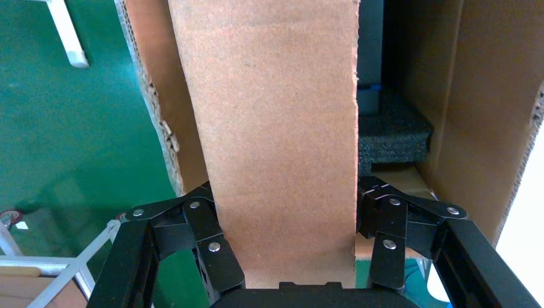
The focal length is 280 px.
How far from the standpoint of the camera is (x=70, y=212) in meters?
1.130

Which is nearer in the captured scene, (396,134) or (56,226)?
(396,134)

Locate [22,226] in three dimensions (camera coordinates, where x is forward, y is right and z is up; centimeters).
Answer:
(121.7, -109.9, -30.6)

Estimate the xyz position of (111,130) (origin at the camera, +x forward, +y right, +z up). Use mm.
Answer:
(888, -515, 86)

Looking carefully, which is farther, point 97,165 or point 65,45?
point 97,165

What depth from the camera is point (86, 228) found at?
1.173 metres

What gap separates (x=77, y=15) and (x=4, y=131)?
0.554 metres

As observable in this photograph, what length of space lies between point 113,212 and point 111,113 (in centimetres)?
45.3

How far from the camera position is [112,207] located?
3.560ft

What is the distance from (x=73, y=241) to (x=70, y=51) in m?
0.896

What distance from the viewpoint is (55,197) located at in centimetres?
109.1

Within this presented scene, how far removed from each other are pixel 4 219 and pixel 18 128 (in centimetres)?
49.3

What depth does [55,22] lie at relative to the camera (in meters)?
0.686

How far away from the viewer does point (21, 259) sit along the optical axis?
915 millimetres

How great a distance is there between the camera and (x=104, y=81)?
79.1 centimetres

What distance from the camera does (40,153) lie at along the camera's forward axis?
0.975 m

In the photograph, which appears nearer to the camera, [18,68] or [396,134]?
[396,134]
